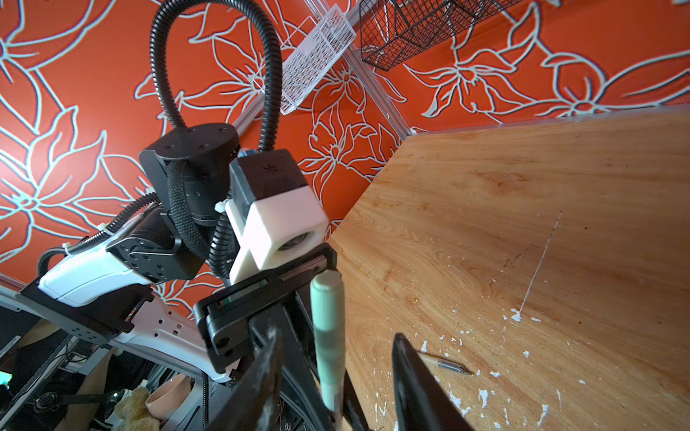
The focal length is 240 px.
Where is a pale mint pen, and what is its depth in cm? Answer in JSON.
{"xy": [327, 289], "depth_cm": 8.7}
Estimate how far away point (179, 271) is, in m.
0.221
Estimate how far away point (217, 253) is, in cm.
14.8
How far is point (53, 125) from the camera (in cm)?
54.7
